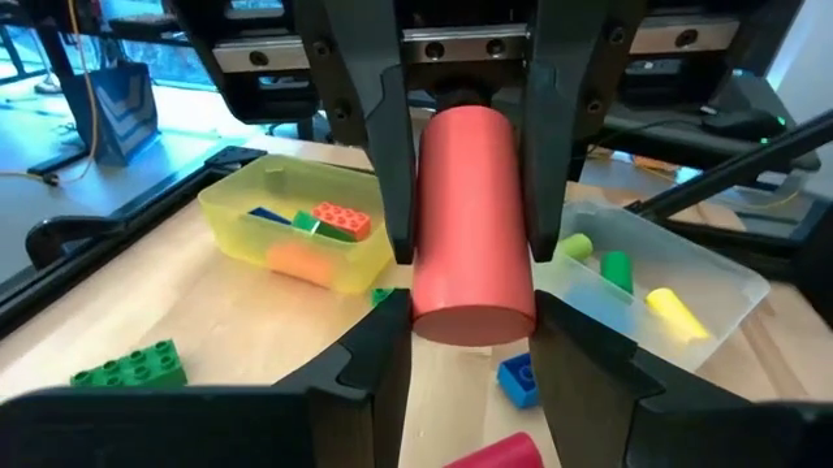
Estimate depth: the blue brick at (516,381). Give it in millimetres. I'd estimate 308 millimetres.
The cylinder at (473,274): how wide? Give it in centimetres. Just about 2.5 centimetres.
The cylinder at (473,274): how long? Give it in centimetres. Around 6.3 centimetres, longest side.
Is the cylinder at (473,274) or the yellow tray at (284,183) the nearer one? That's the cylinder.
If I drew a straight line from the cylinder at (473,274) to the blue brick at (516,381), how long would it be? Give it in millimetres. Around 245 millimetres, point to point.
